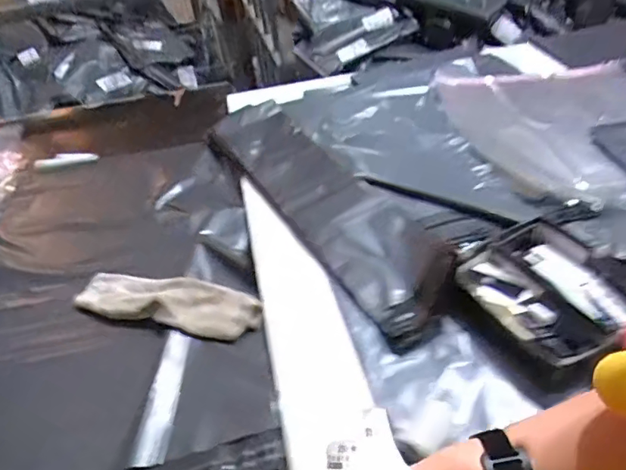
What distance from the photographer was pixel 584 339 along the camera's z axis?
71.3 cm

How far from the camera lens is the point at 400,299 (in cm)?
83.3

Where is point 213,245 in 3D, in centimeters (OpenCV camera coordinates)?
(-18.9, 2.0, 100.7)

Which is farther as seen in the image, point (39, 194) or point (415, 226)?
point (39, 194)

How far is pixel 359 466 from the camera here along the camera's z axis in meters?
0.45

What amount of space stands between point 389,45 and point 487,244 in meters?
1.56

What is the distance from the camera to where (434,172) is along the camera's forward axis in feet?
3.35

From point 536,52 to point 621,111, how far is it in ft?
1.06

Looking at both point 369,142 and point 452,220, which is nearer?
point 452,220

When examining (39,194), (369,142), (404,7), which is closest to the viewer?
(369,142)

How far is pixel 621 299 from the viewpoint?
750 mm

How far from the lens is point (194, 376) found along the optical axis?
2.590ft

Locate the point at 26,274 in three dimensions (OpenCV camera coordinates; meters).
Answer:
(-0.571, 0.078, 1.064)

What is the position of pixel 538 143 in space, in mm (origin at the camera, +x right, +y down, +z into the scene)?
(454, -183, 1045)

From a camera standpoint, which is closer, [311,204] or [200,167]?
[311,204]

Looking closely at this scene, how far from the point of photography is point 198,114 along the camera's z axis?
163.0 centimetres

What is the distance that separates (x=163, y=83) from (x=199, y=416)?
7.791 feet

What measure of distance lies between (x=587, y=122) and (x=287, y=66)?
3.360ft

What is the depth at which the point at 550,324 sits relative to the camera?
0.73m

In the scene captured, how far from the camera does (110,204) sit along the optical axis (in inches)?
48.88

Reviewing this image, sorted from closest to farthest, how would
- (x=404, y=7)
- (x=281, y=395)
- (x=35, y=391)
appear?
(x=281, y=395)
(x=35, y=391)
(x=404, y=7)

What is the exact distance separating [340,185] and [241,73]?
1783 mm

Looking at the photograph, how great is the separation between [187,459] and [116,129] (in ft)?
4.33
